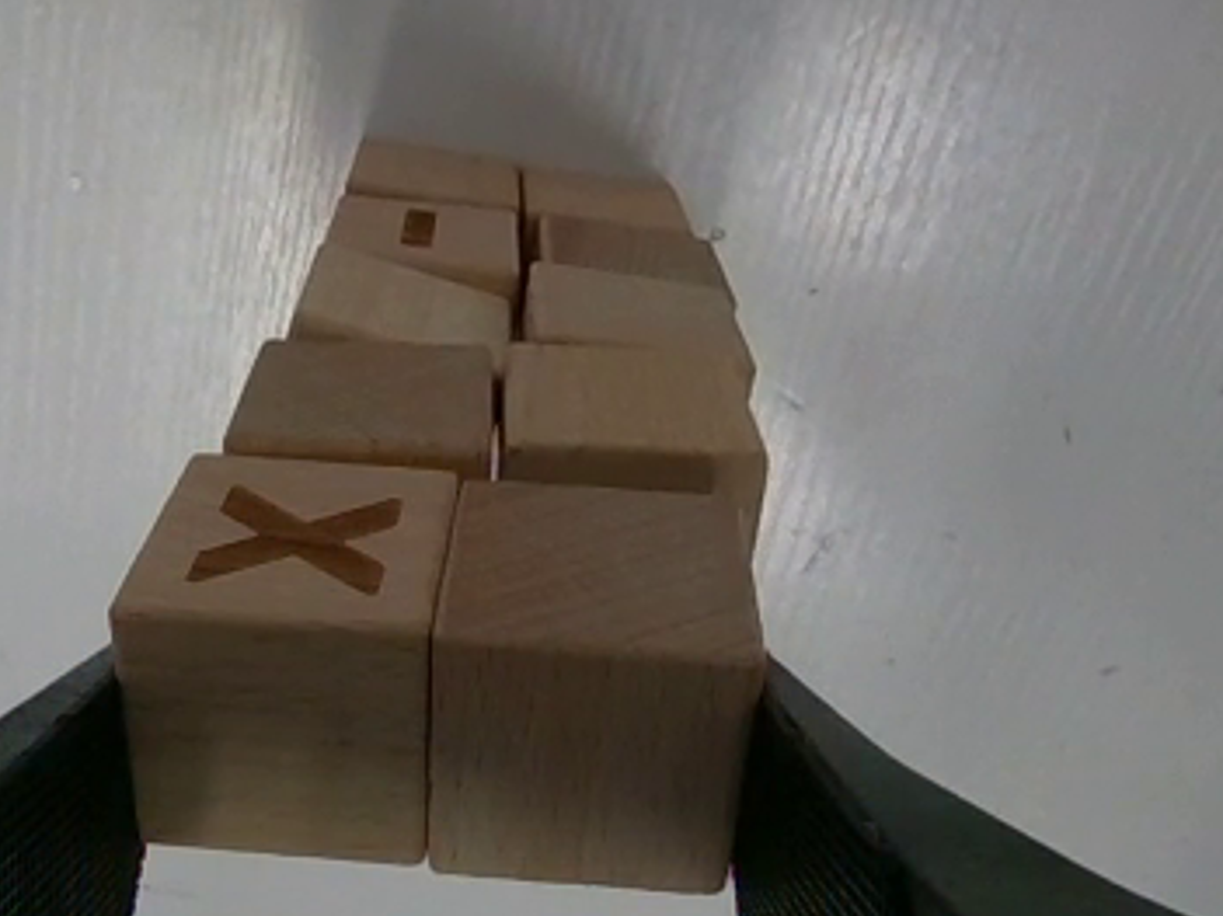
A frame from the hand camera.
Q: Where should a robot be, left or right of the plain cube seen at (353, 405), to push it away from the side edge of the picture it's nearest?
A: Left
Q: Does the marked cube seen at (277, 597) appear somewhere other than left of the photo's centre?
A: No
Q: Suppose the robot wants the marked cube seen at (277, 597) to leave its view as fast as possible. Should it rotate the camera right or left?
A: Right
